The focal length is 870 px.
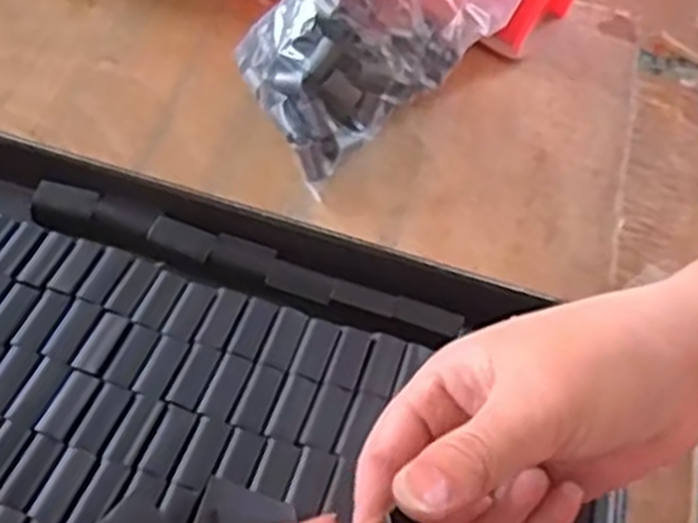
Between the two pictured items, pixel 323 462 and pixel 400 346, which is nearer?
pixel 323 462

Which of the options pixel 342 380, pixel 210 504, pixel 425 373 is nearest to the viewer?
pixel 425 373

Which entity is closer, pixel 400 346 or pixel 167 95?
pixel 400 346

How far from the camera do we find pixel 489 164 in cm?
49.2

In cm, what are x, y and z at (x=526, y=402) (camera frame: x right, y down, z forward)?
(5.2, 4.2, 26.5)

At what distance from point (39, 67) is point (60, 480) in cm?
26.8

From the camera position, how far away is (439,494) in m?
0.247

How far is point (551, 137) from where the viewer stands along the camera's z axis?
512 mm

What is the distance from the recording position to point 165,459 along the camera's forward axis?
0.347m

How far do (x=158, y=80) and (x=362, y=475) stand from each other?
302 mm

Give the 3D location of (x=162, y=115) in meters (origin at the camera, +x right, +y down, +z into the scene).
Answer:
(-0.106, -0.083, 0.486)

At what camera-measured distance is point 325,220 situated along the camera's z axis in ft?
1.485

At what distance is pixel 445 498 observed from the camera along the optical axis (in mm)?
247

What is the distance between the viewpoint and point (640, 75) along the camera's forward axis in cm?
58.5

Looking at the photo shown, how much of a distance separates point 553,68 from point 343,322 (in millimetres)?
249

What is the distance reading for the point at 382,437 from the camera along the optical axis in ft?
0.955

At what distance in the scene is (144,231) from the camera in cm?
41.8

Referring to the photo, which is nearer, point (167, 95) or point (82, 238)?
point (82, 238)

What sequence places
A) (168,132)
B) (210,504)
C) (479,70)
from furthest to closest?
(479,70) > (168,132) > (210,504)

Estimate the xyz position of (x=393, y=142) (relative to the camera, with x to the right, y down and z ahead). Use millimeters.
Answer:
(25, -68, 496)

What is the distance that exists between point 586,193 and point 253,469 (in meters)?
0.250

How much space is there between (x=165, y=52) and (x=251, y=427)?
25.9 cm

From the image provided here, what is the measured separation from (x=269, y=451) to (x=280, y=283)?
87 millimetres
